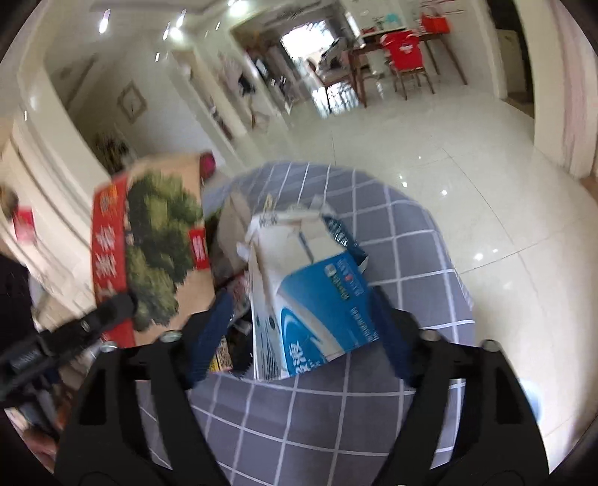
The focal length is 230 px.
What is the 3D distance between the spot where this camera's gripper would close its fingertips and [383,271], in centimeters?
6.0

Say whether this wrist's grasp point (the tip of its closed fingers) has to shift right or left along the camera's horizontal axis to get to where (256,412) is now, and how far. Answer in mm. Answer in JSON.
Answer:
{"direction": "left", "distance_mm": 30}

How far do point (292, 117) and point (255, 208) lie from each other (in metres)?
3.449

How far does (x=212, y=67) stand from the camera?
10.352ft

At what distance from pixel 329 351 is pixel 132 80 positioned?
366.0 cm

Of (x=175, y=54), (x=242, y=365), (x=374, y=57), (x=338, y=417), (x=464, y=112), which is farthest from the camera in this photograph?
(x=374, y=57)

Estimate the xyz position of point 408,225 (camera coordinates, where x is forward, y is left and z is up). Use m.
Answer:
(0.165, -0.084, 0.004)

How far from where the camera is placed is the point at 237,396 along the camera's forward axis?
129 millimetres

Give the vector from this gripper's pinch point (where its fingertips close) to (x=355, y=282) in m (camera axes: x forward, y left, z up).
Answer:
(0.007, -0.033, 0.004)

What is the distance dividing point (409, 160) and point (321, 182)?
135.6 cm

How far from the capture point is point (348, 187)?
22.8 cm

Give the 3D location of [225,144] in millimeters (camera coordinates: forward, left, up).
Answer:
(3152, 1110, 1282)

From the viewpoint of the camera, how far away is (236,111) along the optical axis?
3600 mm

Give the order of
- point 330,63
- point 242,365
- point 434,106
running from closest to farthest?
point 242,365, point 434,106, point 330,63

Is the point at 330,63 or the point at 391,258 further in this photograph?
the point at 330,63

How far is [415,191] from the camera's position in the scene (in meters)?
1.146

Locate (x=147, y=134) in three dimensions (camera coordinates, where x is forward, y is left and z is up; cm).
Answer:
(259.6, 221.9, 138.9)

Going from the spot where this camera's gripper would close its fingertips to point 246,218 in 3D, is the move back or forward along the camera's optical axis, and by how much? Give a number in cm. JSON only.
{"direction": "forward", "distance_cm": 8.6}

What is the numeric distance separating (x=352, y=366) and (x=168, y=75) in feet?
10.976

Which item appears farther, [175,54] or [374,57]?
[374,57]

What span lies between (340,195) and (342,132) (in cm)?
211.4

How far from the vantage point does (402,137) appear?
1582 mm

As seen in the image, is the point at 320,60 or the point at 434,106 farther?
the point at 320,60

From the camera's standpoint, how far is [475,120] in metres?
1.330

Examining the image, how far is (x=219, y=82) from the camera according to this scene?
324.5cm

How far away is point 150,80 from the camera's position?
6.764ft

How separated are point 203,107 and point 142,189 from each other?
3.370 metres
